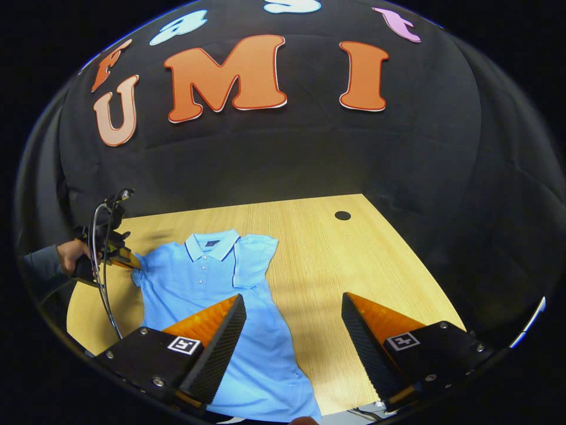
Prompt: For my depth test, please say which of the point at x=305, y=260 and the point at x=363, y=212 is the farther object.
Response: the point at x=363, y=212

